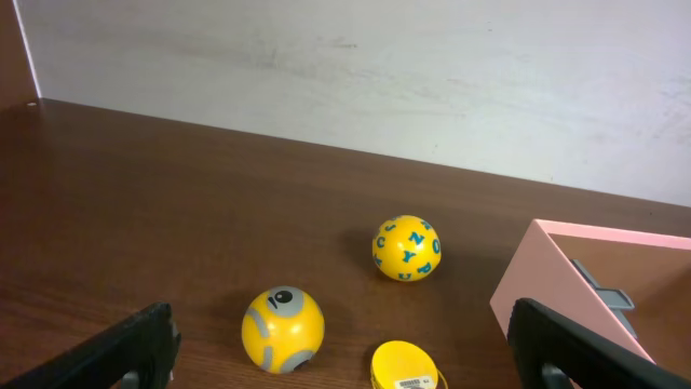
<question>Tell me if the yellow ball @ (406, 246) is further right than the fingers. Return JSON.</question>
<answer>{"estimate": true}</answer>
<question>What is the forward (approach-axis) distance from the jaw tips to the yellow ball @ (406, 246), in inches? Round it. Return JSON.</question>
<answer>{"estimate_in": 8}</answer>
